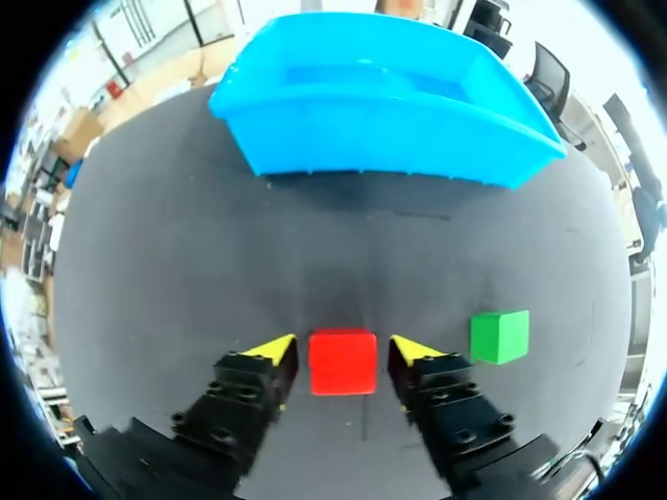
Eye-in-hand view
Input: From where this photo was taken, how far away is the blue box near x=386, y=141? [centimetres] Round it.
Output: The depth is 11 centimetres.
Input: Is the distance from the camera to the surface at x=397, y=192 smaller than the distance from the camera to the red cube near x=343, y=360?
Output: no
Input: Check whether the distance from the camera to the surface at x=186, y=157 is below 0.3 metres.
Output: yes
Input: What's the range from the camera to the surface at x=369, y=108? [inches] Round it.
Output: Somewhere near 3 inches.
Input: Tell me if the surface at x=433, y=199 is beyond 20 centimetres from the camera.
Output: no
